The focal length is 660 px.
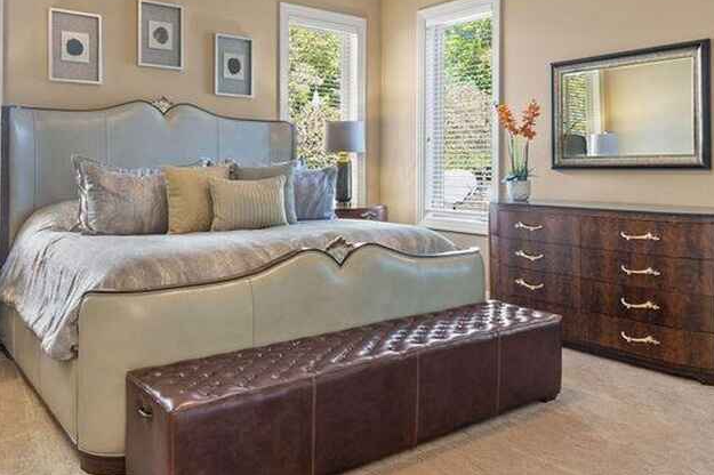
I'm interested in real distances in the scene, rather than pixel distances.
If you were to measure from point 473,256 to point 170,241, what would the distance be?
4.90 ft

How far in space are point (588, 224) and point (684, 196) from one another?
635 mm

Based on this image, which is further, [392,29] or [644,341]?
[392,29]

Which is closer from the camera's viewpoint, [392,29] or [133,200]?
[133,200]

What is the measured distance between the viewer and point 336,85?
5.69 metres

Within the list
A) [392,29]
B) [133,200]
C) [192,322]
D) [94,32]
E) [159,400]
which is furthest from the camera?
[392,29]

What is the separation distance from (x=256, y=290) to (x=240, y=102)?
2762 mm

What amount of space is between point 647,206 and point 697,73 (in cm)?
81

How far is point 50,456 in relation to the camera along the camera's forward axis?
2561mm

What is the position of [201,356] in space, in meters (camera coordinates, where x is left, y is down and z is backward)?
(0.57, 0.42, -2.44)

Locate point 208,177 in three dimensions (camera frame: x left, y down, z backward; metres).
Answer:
(0.83, -0.34, -3.64)

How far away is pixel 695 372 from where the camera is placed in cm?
344

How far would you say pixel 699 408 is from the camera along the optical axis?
3.10 meters

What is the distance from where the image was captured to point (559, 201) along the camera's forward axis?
14.4 feet

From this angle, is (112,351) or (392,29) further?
(392,29)

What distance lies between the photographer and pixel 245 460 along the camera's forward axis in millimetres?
2110

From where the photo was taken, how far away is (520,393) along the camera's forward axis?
297 centimetres

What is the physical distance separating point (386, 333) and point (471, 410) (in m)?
0.46

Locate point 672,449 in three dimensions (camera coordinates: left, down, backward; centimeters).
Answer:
(-122, 81, -267)

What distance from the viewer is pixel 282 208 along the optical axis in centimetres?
368

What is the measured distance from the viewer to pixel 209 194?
3589mm

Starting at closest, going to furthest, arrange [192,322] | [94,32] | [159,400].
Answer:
[159,400], [192,322], [94,32]

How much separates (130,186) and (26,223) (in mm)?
816
